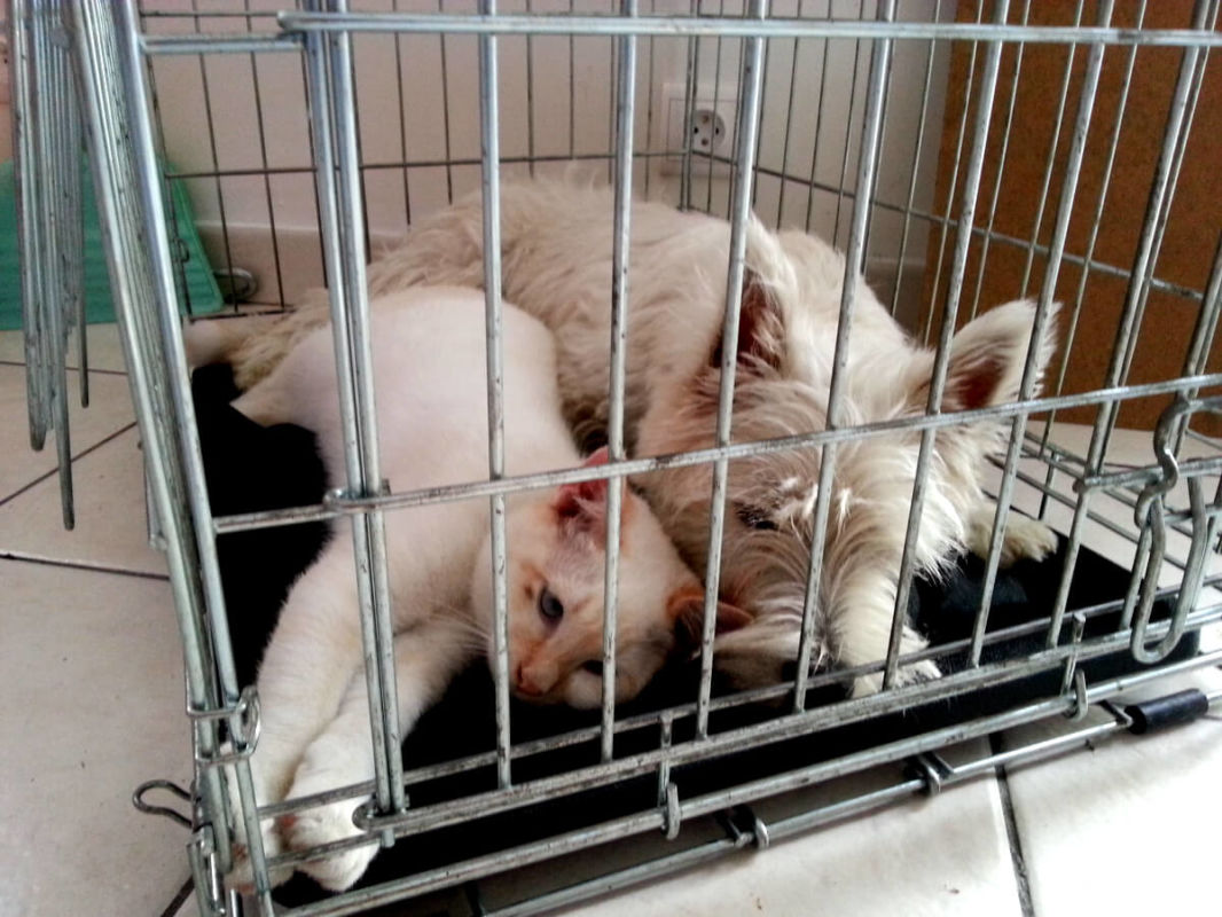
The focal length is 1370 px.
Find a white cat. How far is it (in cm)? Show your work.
Pixel: (447, 556)
Edge pixels: (330, 884), (535, 322)
Apparent span = √((535 − 330)² + (884 − 322)²) = 598 px
True span ≈ 31.0 cm
Depth = focal length × true span / apparent span = 1370 × 31.0 / 598 = 71.0 cm
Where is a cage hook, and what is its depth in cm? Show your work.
Pixel: (1185, 585)
Edge pixels: (1146, 663), (1200, 479)
Apparent span = √((1200 − 1146)² + (663 − 479)²) = 192 px
True span ≈ 9.7 cm
Depth = focal length × true span / apparent span = 1370 × 9.7 / 192 = 69.2 cm
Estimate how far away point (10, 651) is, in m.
0.781
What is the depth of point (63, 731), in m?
0.717
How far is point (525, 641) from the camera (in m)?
0.696
